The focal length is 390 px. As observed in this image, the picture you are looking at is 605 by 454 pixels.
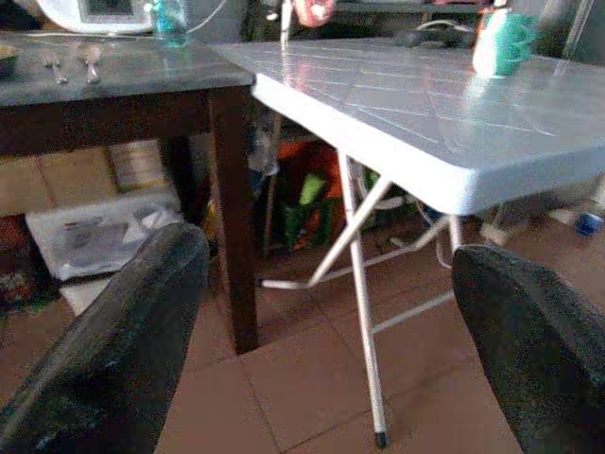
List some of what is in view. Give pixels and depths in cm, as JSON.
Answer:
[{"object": "teal cup", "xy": [503, 43], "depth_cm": 63.3}]

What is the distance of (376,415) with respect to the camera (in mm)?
837

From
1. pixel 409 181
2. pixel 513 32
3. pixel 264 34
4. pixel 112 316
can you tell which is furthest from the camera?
pixel 264 34

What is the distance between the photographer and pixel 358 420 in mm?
896

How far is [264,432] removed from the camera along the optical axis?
2.847ft

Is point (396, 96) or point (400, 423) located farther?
point (400, 423)

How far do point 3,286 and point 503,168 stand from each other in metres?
1.329

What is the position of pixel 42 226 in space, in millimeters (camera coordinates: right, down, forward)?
(-716, -4, 1033)

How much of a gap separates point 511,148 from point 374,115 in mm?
148

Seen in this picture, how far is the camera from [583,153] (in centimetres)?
38.9

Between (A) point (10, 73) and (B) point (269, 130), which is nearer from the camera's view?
(A) point (10, 73)

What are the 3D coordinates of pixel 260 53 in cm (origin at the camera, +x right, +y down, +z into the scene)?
(-9.4, -36.1, 79.0)

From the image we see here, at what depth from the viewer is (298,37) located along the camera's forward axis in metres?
0.966

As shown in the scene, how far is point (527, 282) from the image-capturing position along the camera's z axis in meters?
0.076

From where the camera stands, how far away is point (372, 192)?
0.741m

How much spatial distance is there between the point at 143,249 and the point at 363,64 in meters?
0.723

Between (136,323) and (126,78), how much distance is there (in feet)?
2.006

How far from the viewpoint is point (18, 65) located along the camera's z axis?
0.607m
